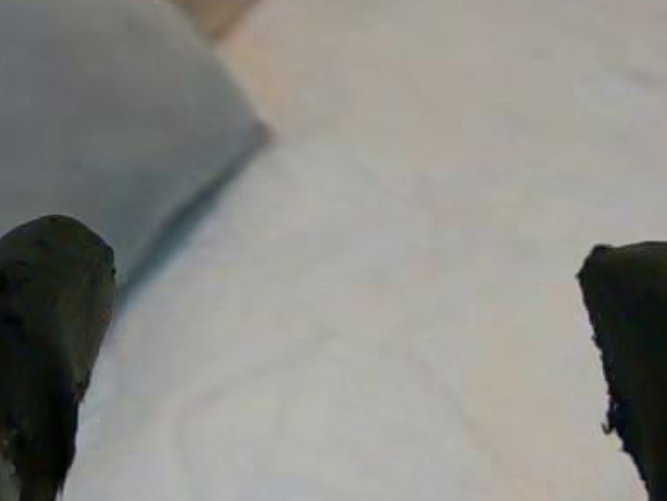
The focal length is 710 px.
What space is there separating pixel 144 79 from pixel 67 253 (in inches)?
13.31

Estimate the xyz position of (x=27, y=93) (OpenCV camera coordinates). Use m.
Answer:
(-0.154, -0.079, 0.341)

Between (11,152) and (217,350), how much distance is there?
0.139 meters

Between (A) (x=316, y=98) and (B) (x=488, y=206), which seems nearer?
(B) (x=488, y=206)

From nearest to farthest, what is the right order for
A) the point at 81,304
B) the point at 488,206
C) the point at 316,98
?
the point at 81,304, the point at 488,206, the point at 316,98

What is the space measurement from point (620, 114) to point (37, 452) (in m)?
0.456

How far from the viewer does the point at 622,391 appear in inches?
3.77

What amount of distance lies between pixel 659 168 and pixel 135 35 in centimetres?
31.5

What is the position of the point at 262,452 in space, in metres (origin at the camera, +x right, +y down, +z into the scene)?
(-0.030, 0.085, 0.303)

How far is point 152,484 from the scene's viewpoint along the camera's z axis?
30.0cm

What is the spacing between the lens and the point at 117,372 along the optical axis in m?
0.355

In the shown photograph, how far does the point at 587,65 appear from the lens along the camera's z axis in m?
0.519

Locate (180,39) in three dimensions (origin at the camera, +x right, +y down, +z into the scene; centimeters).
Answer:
(-10.0, -13.7, 44.5)

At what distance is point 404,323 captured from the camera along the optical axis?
13.74 inches

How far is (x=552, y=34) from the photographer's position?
0.573m

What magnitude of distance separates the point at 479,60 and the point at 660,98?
14.6 centimetres

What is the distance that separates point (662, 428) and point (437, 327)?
0.847 feet

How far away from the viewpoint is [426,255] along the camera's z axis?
0.386 meters

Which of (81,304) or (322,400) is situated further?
(322,400)

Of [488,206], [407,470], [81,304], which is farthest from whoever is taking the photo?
[488,206]

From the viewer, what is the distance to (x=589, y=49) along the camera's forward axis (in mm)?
538

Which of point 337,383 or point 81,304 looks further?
point 337,383

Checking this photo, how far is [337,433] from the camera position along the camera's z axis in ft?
0.999
